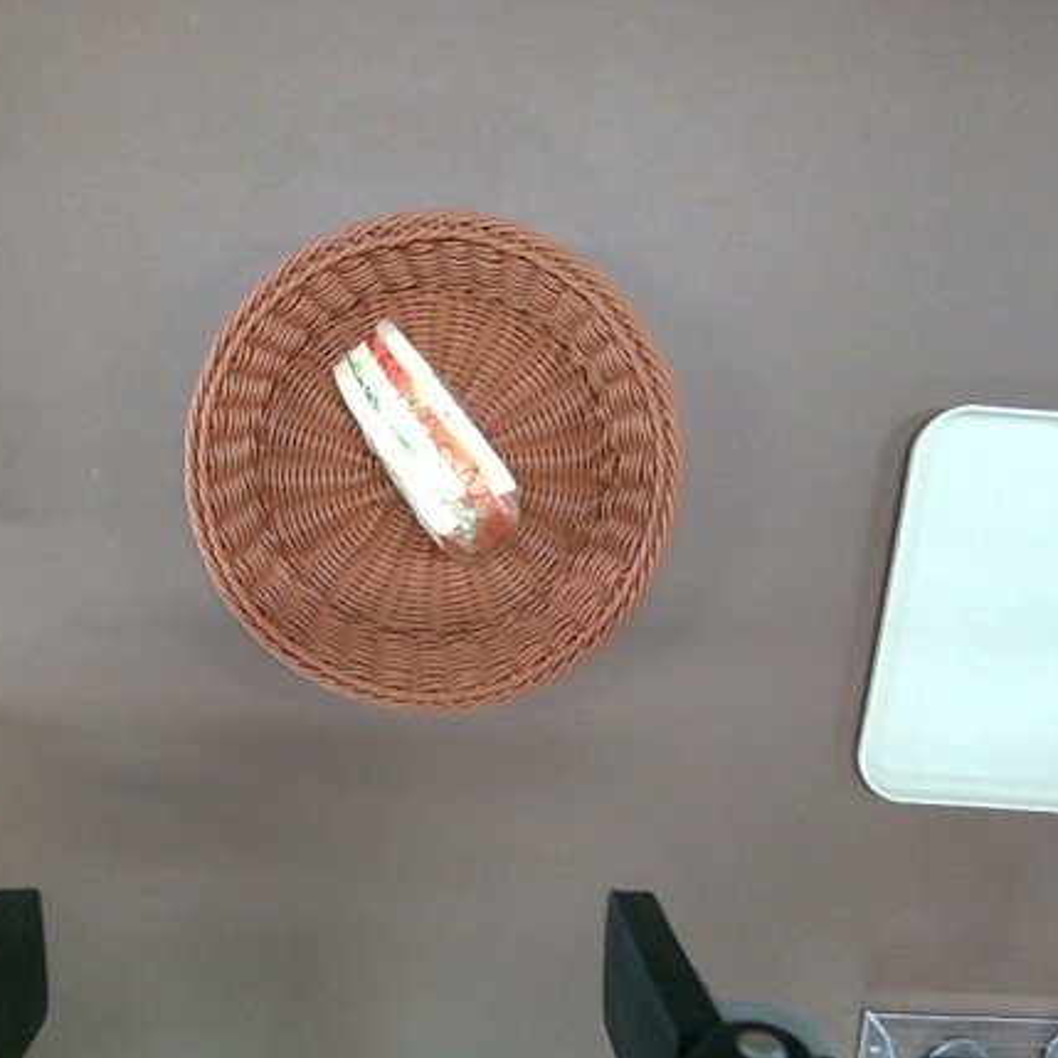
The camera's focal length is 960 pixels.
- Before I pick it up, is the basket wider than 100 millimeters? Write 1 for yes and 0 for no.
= 1
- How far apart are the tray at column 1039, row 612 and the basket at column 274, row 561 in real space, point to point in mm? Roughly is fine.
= 502
